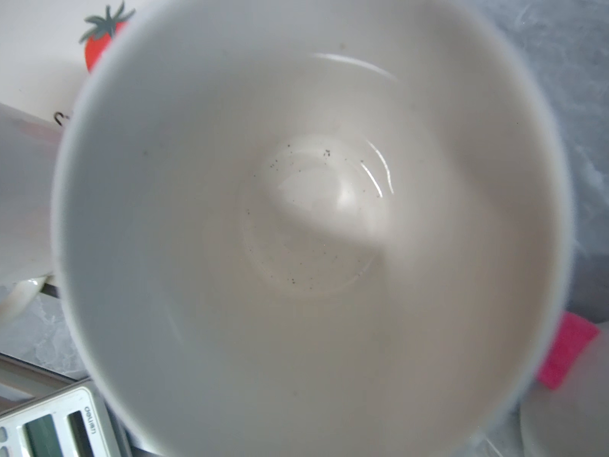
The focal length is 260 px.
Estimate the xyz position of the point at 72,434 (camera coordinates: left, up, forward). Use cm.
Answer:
(15.1, -12.6, 16.6)

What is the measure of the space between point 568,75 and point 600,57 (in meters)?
0.02

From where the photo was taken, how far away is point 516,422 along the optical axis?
157 mm

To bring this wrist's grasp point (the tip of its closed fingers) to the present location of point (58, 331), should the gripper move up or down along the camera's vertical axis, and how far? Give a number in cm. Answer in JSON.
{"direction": "down", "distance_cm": 2.1}

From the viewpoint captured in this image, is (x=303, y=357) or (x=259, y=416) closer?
(x=259, y=416)

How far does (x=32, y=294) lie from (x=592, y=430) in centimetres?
28.7

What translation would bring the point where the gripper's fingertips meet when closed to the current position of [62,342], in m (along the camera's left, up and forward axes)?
(0.169, -0.028, 0.084)

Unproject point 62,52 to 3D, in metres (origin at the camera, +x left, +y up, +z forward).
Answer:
(0.169, 0.115, 0.171)

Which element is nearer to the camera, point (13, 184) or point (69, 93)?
point (13, 184)

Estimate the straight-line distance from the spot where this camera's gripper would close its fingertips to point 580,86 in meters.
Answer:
0.21

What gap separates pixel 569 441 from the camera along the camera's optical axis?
0.11 m

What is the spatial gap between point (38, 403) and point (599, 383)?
308 millimetres

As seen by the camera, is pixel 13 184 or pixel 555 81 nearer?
pixel 13 184

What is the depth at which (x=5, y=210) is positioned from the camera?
9.8 centimetres

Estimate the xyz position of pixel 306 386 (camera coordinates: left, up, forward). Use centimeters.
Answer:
(-0.1, -4.4, 7.7)

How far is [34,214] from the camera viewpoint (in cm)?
10.8

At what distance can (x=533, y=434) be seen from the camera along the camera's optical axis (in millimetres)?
129

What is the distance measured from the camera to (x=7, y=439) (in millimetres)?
168

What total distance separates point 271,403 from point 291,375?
13 millimetres

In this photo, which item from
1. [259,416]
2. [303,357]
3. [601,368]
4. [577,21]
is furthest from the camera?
[577,21]

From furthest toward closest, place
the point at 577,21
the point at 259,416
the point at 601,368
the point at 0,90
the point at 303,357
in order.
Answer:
1. the point at 0,90
2. the point at 577,21
3. the point at 601,368
4. the point at 303,357
5. the point at 259,416

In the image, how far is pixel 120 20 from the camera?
0.549ft

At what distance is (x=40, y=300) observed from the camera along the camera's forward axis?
0.18 metres

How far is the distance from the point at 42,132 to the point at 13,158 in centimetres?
2.9

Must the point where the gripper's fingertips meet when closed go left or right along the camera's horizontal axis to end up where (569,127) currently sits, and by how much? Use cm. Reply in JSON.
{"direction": "right", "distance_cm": 15.9}

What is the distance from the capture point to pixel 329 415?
67mm

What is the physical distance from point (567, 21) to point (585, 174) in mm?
85
